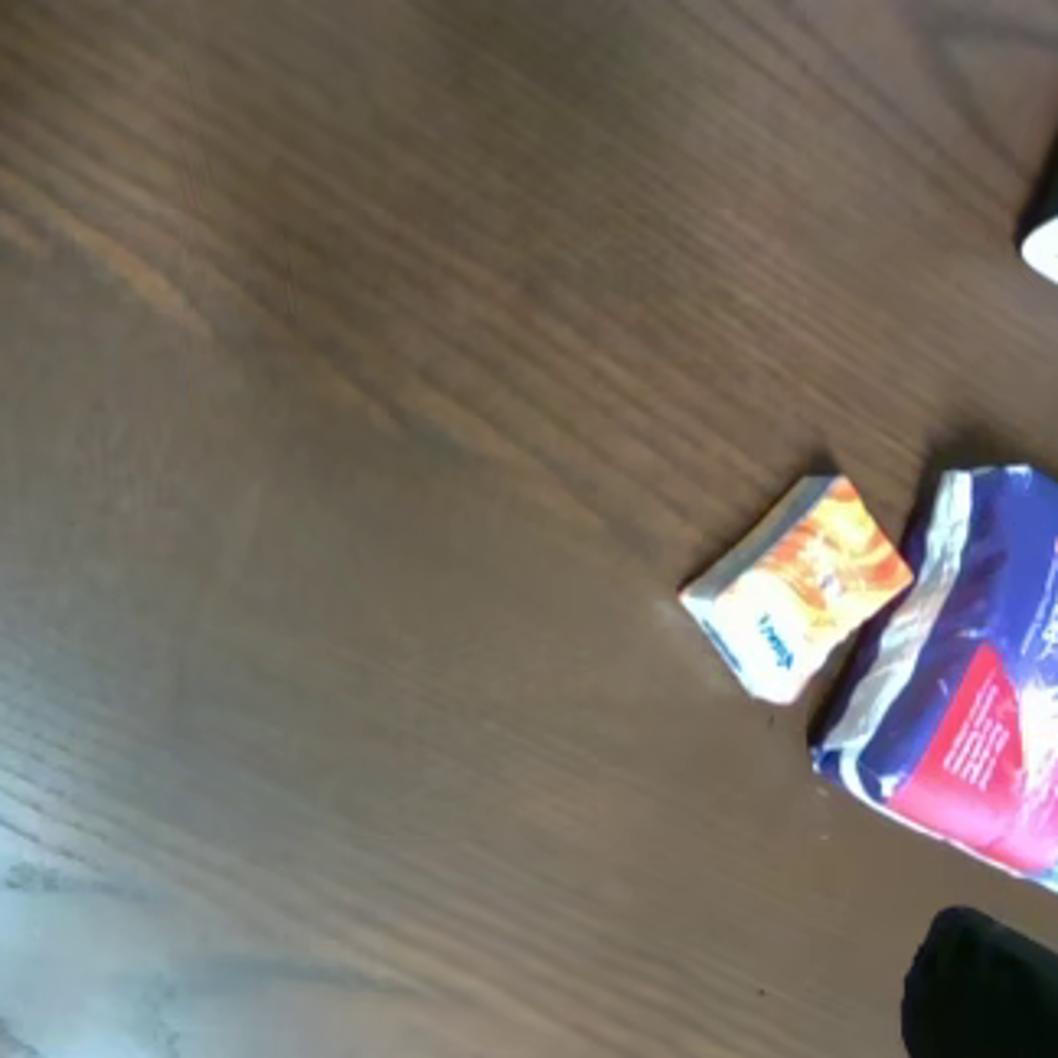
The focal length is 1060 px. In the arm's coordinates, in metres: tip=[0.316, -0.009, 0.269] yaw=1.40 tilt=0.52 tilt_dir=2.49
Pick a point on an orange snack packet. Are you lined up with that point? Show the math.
Orange snack packet: pixel (814, 573)
Where the gripper would land: (186, 682)
Gap right in the image: about 0.221 m
Gap up in the image: about 0.039 m
Image right, in the arm's axes = (cos(yaw), sin(yaw)) = (cos(1.40), sin(1.40)) = (0.170, 0.985)
Image up, in the arm's axes = (-sin(yaw), cos(yaw)) = (-0.985, 0.170)
Move = gap right * image right + gap up * image up = 0.221 * (0.170, 0.985) + 0.039 * (-0.985, 0.170) = (-0.001, 0.224) m
Target = tip + move = (0.316, -0.009) + (-0.001, 0.224) = (0.315, 0.215) m
Distance to move = sqrt((-0.001)^2 + 0.224^2) = 0.224 m
Lined up (within 0.02 m)? 0.224 >= 0.02, so no
